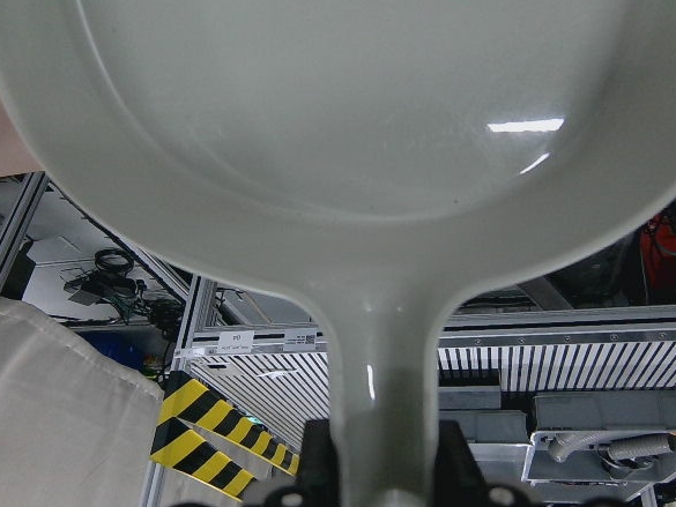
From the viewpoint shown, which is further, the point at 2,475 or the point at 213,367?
the point at 2,475

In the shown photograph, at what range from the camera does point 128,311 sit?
253.2cm

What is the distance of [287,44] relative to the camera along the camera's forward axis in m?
0.20

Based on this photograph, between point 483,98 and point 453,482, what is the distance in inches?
5.30

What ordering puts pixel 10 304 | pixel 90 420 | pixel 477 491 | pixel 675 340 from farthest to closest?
pixel 90 420
pixel 10 304
pixel 675 340
pixel 477 491

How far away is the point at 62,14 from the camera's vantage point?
17.8 cm

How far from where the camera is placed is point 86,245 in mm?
2126

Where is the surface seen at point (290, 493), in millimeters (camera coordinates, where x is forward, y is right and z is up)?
(114, -10, -51)

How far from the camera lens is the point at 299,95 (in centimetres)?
19.9

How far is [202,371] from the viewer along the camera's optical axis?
121.7 centimetres

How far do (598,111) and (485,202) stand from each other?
1.98 inches

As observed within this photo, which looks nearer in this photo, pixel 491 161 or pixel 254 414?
pixel 491 161

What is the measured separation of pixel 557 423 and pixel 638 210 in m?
1.15

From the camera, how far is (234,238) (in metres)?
0.17

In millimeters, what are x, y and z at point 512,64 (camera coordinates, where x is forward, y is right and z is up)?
(194, 63, 68)

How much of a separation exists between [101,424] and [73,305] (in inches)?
39.27

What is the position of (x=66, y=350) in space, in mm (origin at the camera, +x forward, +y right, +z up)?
(1671, -843, -302)

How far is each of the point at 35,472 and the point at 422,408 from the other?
5.501ft

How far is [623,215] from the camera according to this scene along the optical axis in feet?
0.49

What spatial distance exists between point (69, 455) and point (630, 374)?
5.010 ft

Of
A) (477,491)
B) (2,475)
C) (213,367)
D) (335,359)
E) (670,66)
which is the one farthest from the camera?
(2,475)

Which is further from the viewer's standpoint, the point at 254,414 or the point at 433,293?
the point at 254,414

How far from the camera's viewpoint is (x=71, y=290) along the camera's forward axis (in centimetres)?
241.9
